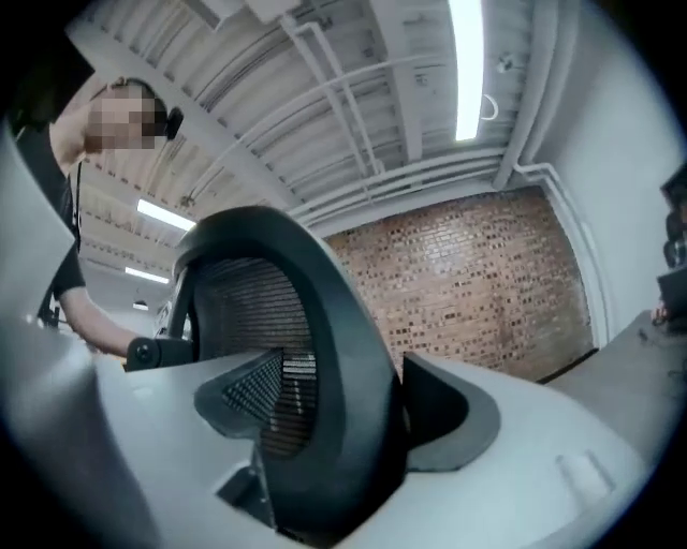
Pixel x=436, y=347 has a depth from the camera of 1934 millimetres.
